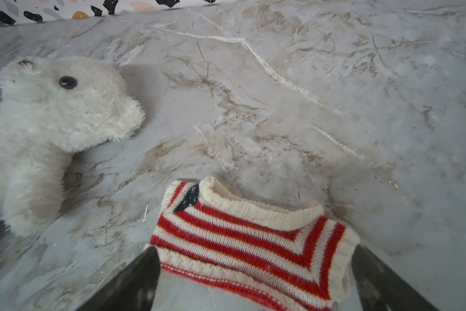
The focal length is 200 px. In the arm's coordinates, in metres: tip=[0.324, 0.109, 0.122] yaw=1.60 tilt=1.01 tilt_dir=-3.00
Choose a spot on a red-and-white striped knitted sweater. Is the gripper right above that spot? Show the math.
Red-and-white striped knitted sweater: pixel (261, 251)
Going straight down, the gripper lands at: (273, 262)
Offset right in the image ≈ -0.011 m
Offset up in the image ≈ 0.008 m
Image right, in the arm's axes = (cos(yaw), sin(yaw)) = (cos(1.60), sin(1.60)) = (-0.029, 1.000)
Image up, in the arm's axes = (-sin(yaw), cos(yaw)) = (-1.000, -0.029)
Move = offset right × image right + offset up × image up = -0.011 × (-0.029, 1.000) + 0.008 × (-1.000, -0.029) = (-0.008, -0.011) m
New position = tip + move = (0.324, 0.109) + (-0.008, -0.011) = (0.316, 0.098) m
Distance to move = √((-0.008)² + (-0.011)²) = 0.014 m
Lined up (within 0.02 m)? 0.014 < 0.02, so yes
